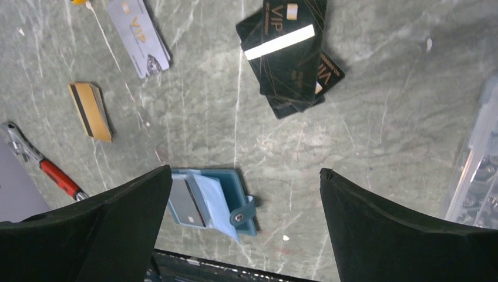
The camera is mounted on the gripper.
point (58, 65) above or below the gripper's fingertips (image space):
above
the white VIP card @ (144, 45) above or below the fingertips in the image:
above
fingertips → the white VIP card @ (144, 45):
0.23 m
